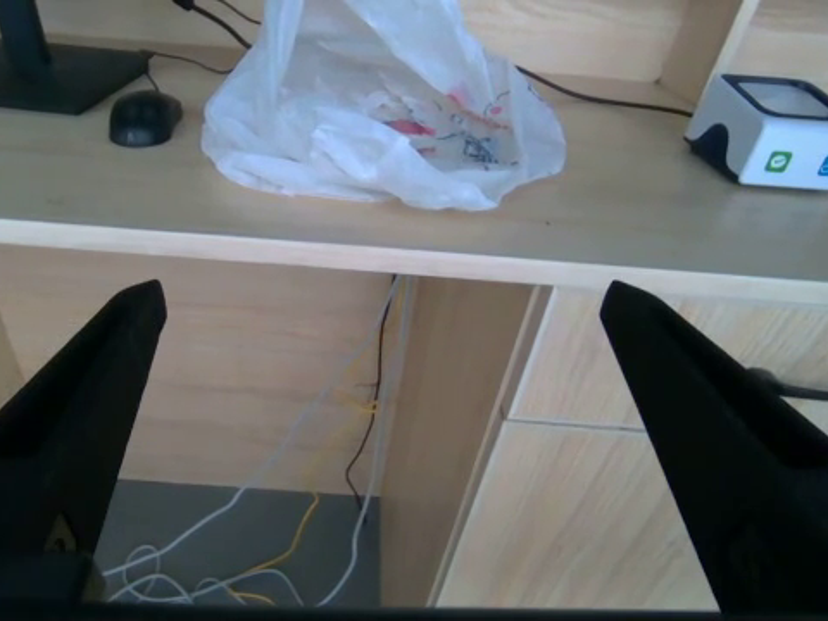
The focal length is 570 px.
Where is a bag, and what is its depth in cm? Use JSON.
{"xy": [382, 104], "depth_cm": 58.1}
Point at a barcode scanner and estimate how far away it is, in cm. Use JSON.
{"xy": [787, 140], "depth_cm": 47.4}
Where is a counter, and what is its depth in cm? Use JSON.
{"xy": [364, 238], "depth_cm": 37.2}
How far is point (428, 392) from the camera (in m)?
0.767
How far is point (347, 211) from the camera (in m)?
0.401
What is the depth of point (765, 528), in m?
0.081
